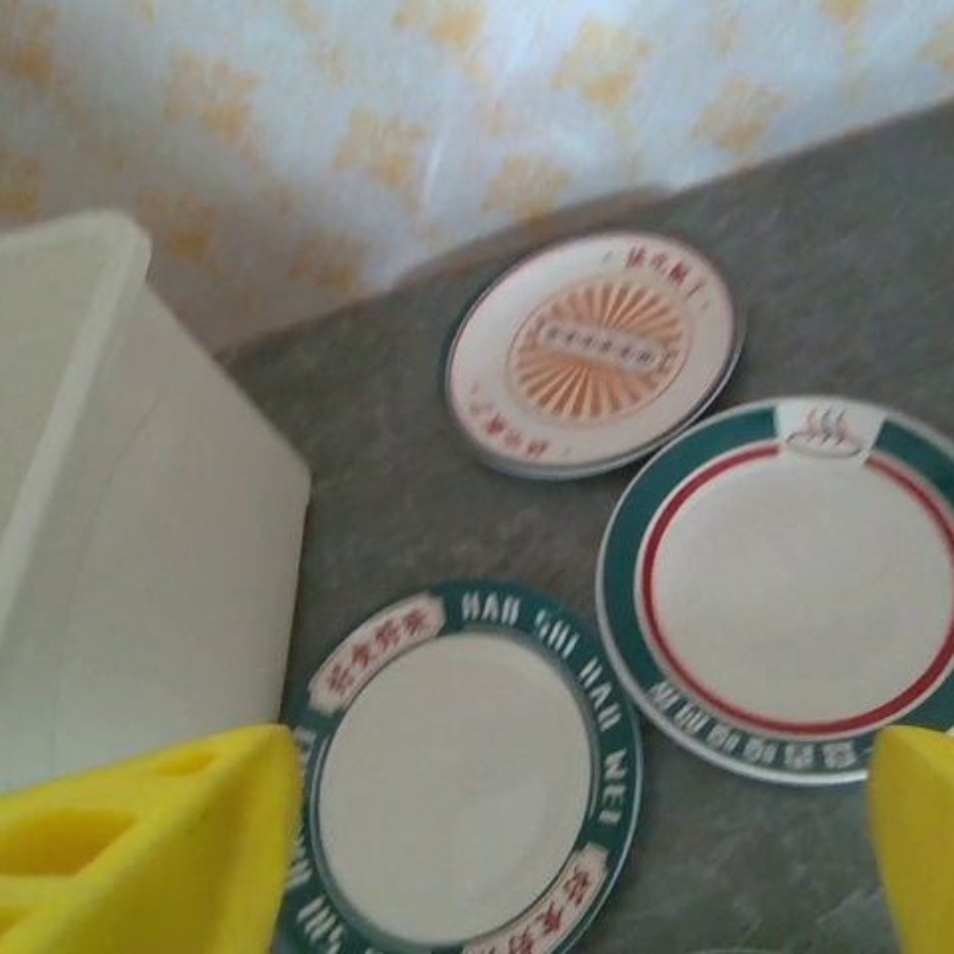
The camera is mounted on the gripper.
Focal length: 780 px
Q: Moving left or right — which one takes the gripper away from the lettered plate seen at (603, 342)? Answer in JSON.
A: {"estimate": "left"}
Q: Is a 80 centimetres forward movement of the gripper going to undershoot the lettered plate seen at (603, 342) with the fingertips? Answer in JSON.
A: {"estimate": false}
